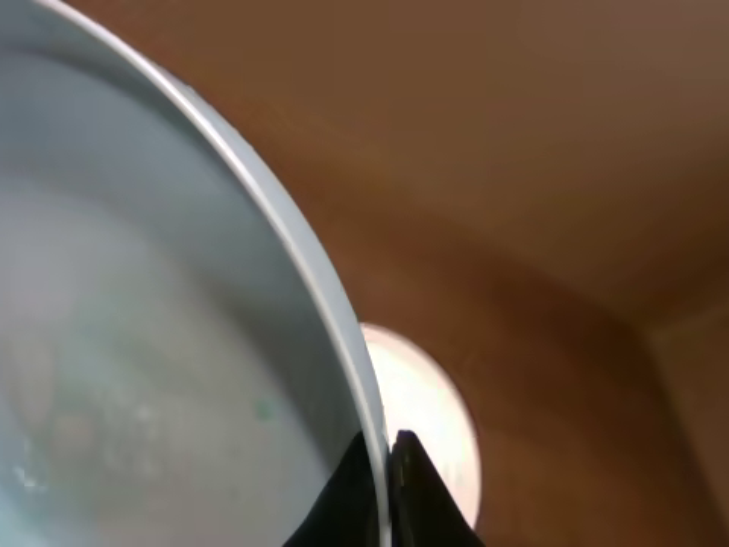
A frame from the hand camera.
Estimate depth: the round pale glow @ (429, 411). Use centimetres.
37.9 centimetres
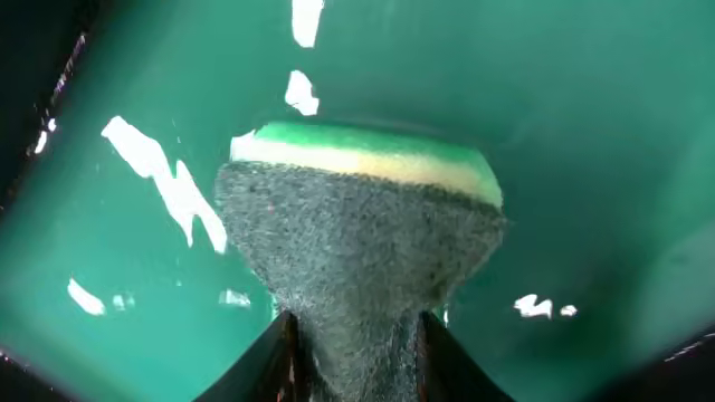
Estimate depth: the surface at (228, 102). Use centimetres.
9.4 centimetres
